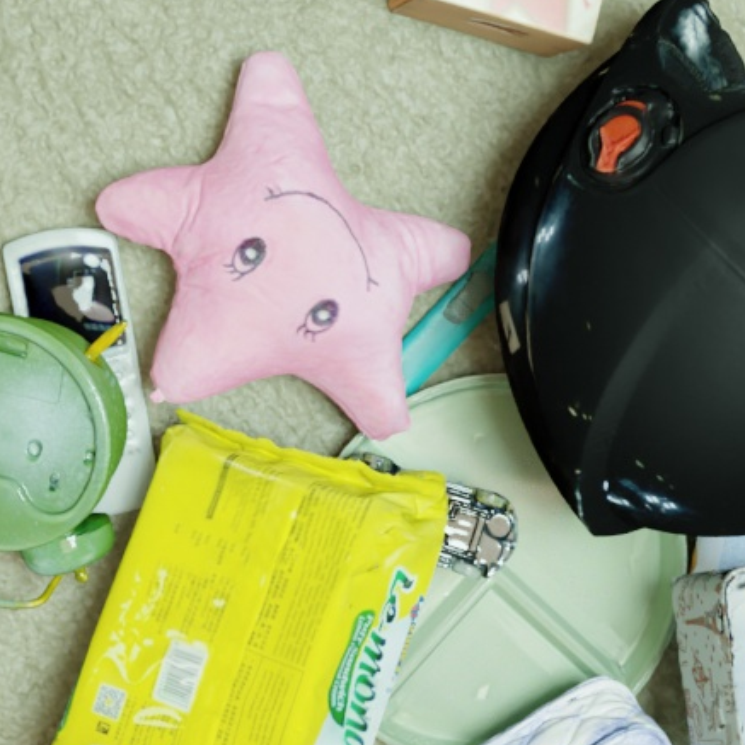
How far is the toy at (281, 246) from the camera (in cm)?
80.2
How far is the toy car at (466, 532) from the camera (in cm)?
84.2
